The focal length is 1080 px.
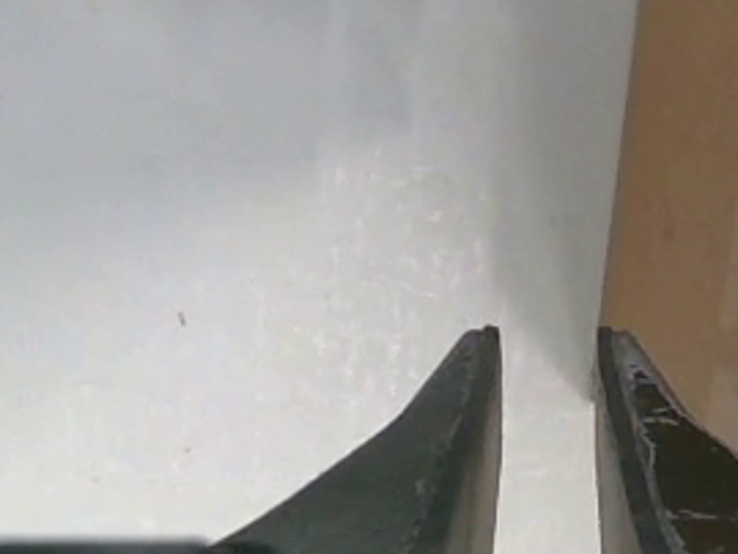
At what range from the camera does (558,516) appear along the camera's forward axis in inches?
8.87

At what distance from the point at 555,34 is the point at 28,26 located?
0.080 metres

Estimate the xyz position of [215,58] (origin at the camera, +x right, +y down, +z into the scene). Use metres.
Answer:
(-0.022, -0.032, 0.162)

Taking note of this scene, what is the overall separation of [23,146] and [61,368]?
37mm

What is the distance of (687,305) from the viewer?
0.171m

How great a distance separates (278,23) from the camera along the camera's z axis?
16.2 centimetres

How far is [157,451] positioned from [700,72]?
109 mm

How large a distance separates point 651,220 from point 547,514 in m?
0.074

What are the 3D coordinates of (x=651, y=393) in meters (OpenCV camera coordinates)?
(0.031, 0.013, 0.115)

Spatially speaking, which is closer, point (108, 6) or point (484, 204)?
point (108, 6)

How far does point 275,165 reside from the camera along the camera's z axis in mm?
173

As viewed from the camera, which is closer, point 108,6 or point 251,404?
point 108,6

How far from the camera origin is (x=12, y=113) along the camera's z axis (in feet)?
0.521

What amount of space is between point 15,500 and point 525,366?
0.090 m

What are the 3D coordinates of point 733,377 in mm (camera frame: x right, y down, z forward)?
(56, 16, 161)

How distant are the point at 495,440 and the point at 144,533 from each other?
0.095 metres

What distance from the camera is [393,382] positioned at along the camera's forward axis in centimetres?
19.8

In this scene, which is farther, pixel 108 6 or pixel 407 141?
pixel 407 141

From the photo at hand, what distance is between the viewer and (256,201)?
0.573ft

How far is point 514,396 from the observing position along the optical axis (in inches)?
8.17

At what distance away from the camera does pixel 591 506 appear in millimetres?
227
